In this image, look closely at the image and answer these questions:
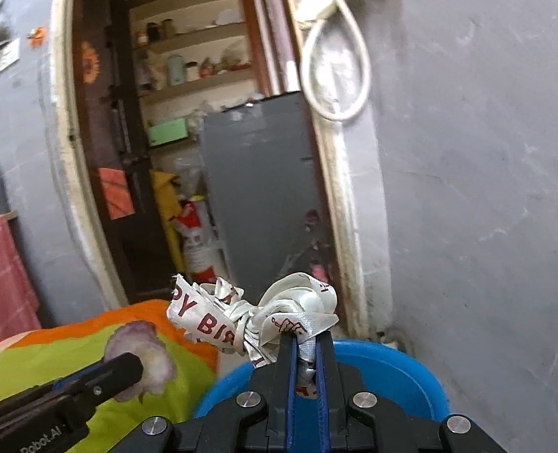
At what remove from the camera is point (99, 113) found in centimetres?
134.3

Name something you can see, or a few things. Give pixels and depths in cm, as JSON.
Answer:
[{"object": "blue tub", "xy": [422, 389], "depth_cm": 26.4}, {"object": "crumpled white ribbon", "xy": [255, 315], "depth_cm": 12.0}, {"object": "doorway", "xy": [67, 155], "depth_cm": 66.4}]

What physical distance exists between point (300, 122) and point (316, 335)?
3.699ft

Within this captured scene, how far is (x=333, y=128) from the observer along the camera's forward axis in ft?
2.545

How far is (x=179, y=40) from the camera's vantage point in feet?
5.692

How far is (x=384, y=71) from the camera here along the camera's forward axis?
25.16 inches

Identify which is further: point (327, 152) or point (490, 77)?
point (327, 152)

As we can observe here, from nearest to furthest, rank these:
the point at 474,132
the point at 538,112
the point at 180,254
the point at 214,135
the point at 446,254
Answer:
the point at 538,112 → the point at 474,132 → the point at 446,254 → the point at 214,135 → the point at 180,254

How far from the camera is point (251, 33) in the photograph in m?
1.759

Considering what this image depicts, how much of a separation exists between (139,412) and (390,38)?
793 millimetres

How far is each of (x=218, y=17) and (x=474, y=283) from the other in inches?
85.56

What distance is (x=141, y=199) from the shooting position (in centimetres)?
148.5

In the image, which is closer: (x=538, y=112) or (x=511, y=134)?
(x=538, y=112)

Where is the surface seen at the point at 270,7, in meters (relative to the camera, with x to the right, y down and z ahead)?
(-0.082, -1.388, 1.546)

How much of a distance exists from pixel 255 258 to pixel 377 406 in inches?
44.71

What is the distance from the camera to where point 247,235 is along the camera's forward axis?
1171mm

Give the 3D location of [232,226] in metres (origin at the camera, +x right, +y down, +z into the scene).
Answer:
(-0.177, -0.001, 1.157)

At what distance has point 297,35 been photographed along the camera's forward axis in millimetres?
749
